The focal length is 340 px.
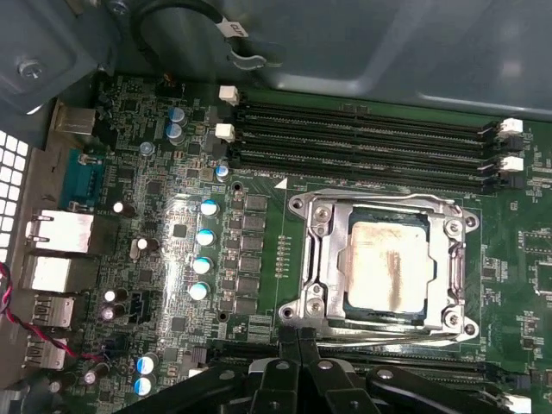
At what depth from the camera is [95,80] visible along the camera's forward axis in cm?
18.3

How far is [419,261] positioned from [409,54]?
0.322 ft

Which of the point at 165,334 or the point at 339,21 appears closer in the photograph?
the point at 339,21

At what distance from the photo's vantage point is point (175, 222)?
17.6 cm

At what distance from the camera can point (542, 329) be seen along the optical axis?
6.99 inches

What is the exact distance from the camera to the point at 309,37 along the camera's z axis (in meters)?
0.152

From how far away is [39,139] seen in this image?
0.145 m

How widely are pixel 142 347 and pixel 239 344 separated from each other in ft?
0.155

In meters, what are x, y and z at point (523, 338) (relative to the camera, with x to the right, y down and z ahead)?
(0.130, 0.067, 0.176)

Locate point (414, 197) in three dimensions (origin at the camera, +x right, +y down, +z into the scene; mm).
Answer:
(75, -7, 182)

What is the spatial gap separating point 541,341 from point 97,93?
0.879 ft

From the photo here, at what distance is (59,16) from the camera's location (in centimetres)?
11.1

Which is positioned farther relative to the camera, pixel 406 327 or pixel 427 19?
pixel 406 327

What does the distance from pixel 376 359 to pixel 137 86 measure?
0.189 metres

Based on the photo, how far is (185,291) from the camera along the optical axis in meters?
0.171

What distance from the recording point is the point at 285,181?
182 millimetres

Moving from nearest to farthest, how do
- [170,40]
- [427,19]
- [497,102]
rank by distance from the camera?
[427,19], [170,40], [497,102]

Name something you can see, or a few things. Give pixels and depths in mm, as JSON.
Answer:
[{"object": "green motherboard", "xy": [259, 172], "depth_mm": 182}, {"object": "cpu cover", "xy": [322, 259], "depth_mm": 172}]
